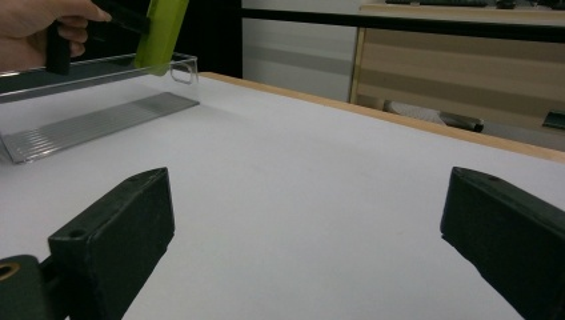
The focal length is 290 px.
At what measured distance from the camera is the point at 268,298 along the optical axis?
6.95 inches

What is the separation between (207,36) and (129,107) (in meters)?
1.265

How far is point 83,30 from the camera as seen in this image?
0.365m

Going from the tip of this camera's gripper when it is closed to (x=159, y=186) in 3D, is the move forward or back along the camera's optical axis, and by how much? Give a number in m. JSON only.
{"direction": "back", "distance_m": 0.029}

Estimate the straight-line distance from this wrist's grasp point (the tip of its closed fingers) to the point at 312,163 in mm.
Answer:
208

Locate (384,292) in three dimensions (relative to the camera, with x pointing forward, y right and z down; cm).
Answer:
(18.0, 6.4, 8.3)

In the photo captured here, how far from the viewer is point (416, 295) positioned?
17.9cm

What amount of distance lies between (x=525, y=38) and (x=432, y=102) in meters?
0.533

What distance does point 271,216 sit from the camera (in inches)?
9.48

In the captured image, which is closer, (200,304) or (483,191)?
(483,191)

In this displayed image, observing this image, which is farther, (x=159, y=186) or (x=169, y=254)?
(x=169, y=254)

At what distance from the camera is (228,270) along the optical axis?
194 mm

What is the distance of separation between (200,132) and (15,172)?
195mm

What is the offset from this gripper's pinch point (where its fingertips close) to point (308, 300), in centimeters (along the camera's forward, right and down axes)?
(6.3, 0.7, 7.9)

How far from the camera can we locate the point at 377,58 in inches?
55.62

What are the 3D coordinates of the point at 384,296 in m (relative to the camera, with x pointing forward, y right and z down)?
(0.178, 0.063, 0.085)

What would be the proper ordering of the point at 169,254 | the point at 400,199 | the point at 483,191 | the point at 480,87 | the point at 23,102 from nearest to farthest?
the point at 483,191
the point at 169,254
the point at 400,199
the point at 23,102
the point at 480,87

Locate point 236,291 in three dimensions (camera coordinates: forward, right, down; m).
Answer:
(0.180, -0.028, 0.082)

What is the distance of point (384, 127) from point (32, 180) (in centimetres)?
41.4

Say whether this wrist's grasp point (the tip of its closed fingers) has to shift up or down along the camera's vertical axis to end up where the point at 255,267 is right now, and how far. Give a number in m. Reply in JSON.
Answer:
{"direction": "down", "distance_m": 0.066}

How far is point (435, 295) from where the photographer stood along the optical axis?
0.587 ft

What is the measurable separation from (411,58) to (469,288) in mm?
1354

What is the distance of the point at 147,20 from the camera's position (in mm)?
433

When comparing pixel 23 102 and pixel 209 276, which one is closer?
pixel 209 276

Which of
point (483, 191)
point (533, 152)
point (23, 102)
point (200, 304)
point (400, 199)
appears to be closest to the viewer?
point (483, 191)

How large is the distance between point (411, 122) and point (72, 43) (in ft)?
1.658

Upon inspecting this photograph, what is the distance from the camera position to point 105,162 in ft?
1.032
